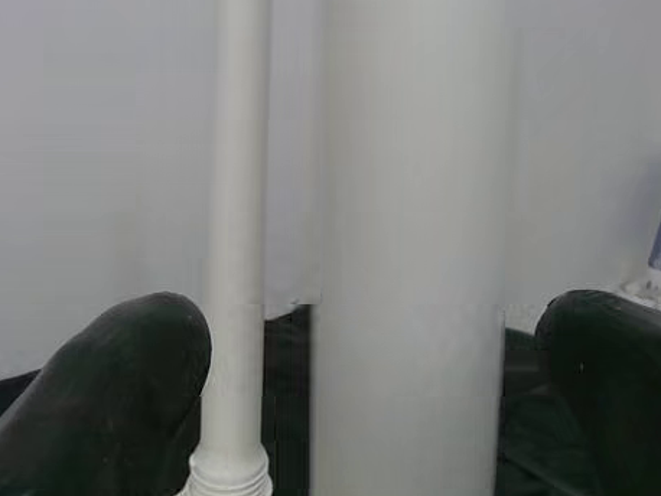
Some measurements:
[INFO] camera range to the spot at pixel (417,332): 10.6 centimeters
[INFO] the spot at pixel (422,313) depth estimate: 10.6 centimeters
[INFO] the spot at pixel (169,346) depth (from camera): 8.7 centimeters
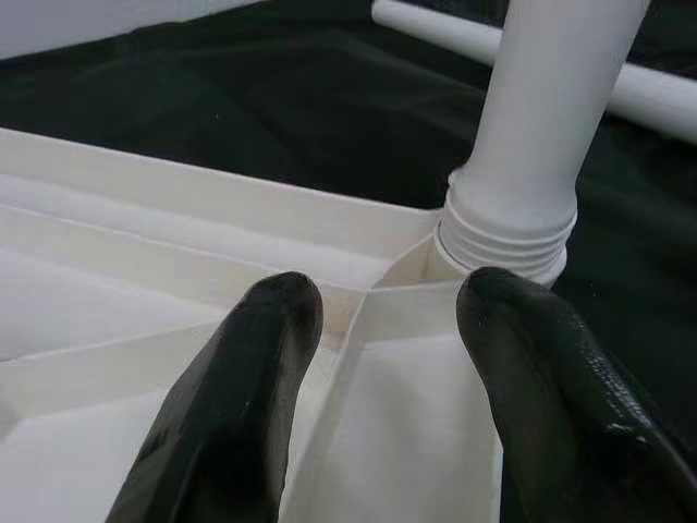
[INFO] camera range to the spot at pixel (97,38): 40.0 centimeters
[INFO] the spot at pixel (517,256) depth estimate: 17.4 centimeters
[INFO] the spot at pixel (437,422) depth (from camera): 14.9 centimeters
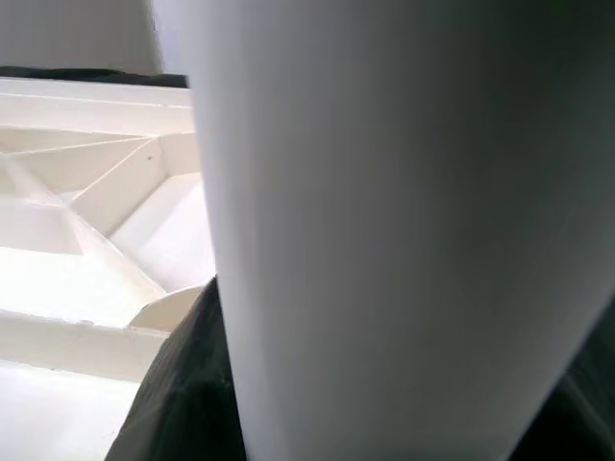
[INFO] camera range to the spot at pixel (172,344): 6.4 centimeters
[INFO] the leg at (385,241) depth estimate: 4.8 centimeters
[INFO] the spot at pixel (606,148) depth (from camera): 4.5 centimeters
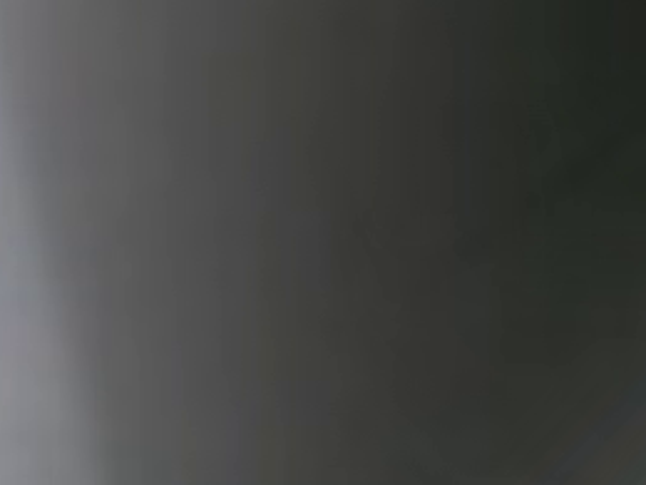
[INFO] camera range to the leg at (421,172): 4.9 centimeters
[INFO] the spot at pixel (284,103) depth estimate: 4.8 centimeters
[INFO] the spot at pixel (629,249) depth (from camera): 5.3 centimeters
